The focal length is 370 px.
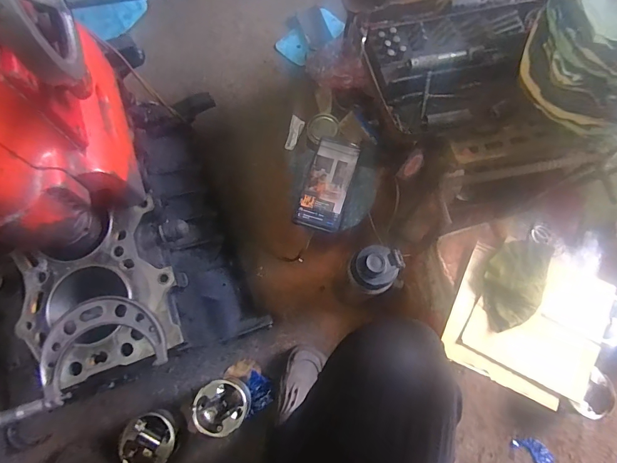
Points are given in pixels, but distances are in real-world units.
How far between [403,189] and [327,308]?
28.6 centimetres

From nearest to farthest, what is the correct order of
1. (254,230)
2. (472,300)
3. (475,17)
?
(475,17) < (472,300) < (254,230)

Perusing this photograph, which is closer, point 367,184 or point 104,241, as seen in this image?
point 104,241

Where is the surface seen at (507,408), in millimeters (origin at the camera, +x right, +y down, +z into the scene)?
(398, 355, 744)

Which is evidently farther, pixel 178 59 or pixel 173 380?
pixel 178 59

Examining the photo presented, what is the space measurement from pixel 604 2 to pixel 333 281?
588 mm

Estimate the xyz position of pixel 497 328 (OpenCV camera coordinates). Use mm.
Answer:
(302, 155, 594)

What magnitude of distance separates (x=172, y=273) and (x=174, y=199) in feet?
0.828

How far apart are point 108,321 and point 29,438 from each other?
46.8 centimetres

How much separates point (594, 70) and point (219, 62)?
2.597 ft

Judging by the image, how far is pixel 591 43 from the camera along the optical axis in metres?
0.403

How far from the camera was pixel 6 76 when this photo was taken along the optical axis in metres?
0.289

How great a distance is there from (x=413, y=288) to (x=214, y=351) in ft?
1.402

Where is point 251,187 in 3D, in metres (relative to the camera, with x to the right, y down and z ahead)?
(-0.128, -0.099, 0.833)

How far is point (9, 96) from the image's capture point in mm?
302

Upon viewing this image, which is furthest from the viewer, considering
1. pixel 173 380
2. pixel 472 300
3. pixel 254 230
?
pixel 254 230

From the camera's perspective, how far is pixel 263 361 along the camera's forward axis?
0.739m

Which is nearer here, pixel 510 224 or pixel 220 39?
pixel 510 224

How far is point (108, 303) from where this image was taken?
0.440 m

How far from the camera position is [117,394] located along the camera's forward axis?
2.286ft

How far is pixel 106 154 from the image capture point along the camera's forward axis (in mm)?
413

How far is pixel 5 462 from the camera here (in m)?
0.663

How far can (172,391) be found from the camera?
0.716 meters
